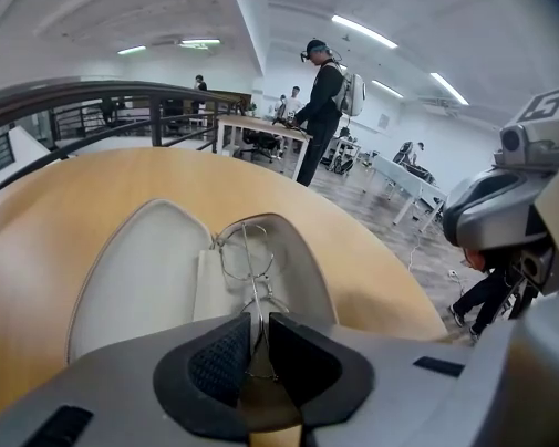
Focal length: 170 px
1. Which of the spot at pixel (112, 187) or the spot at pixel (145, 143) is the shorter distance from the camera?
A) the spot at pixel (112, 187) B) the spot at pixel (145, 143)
A)
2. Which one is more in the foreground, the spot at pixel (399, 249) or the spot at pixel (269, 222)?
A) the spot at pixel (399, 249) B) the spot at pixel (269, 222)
B)
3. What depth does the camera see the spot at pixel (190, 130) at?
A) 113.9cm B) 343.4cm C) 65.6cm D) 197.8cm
B)
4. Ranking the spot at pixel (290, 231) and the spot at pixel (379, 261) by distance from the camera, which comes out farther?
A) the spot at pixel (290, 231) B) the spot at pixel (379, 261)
B)
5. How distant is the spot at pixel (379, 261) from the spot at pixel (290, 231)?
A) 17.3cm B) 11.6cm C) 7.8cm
A)
